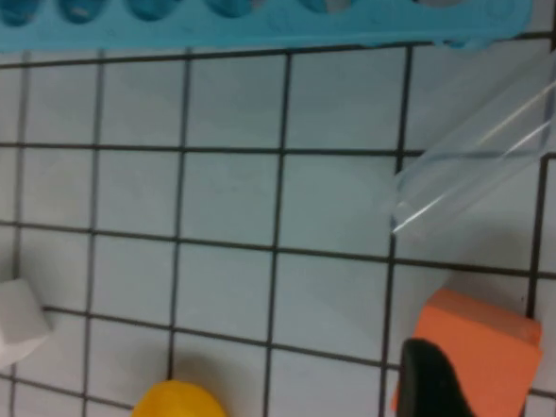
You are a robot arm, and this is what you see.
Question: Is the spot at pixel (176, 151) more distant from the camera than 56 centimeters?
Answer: no

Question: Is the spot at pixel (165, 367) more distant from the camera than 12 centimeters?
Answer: yes

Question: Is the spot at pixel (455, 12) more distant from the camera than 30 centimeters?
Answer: no

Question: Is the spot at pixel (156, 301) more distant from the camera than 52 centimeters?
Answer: no

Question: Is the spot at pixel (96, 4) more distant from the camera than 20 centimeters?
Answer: yes

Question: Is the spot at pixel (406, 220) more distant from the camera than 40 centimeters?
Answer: no

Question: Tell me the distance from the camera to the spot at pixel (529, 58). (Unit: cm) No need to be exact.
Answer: 21 centimeters

